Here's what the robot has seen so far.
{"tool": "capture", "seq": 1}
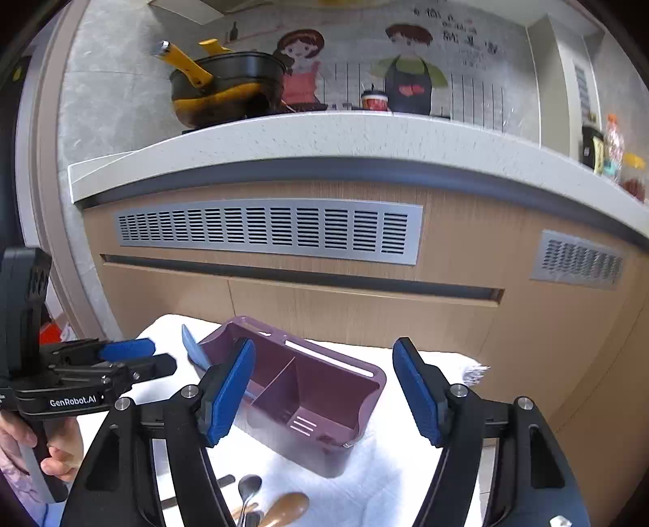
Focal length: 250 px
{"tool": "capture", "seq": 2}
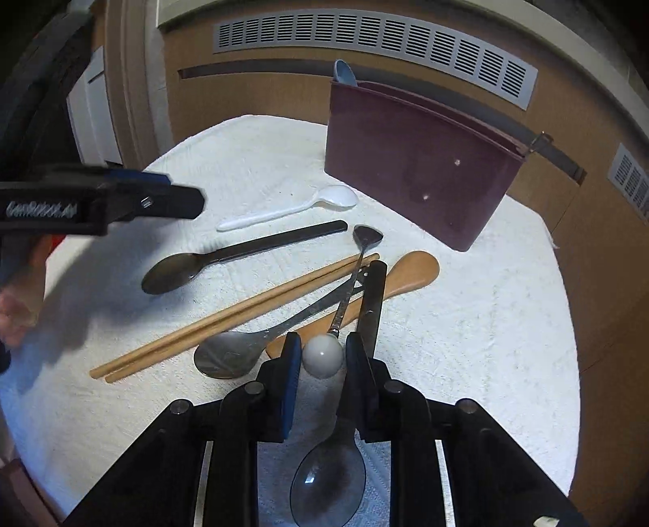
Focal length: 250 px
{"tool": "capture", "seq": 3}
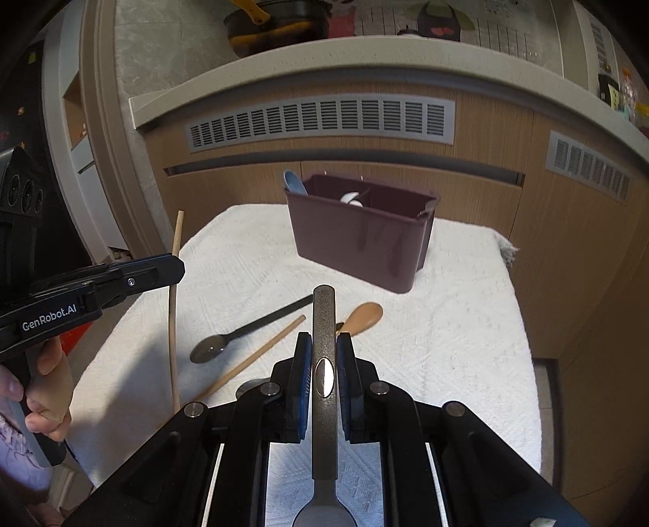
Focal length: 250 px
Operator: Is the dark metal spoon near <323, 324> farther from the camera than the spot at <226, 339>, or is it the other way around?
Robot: The spot at <226, 339>.
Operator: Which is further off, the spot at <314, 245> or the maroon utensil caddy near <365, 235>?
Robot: The spot at <314, 245>.
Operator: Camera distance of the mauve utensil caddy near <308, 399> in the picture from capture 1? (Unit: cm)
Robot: Roughly 26.5 cm.
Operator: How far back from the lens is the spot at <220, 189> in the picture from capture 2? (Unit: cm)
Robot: Roughly 22.9 cm.
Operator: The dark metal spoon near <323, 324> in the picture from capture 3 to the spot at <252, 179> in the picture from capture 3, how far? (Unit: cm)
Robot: Roughly 49.3 cm.
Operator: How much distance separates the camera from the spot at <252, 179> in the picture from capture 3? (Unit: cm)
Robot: Roughly 52.0 cm.
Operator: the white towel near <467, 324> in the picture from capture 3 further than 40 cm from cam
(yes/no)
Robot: No.
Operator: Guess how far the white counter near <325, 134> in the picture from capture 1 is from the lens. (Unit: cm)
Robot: Roughly 24.6 cm.
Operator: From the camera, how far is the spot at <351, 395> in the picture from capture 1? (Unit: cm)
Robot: Roughly 22.5 cm.
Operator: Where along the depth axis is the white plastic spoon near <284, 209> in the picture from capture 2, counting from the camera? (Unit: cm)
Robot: Roughly 21.4 cm.
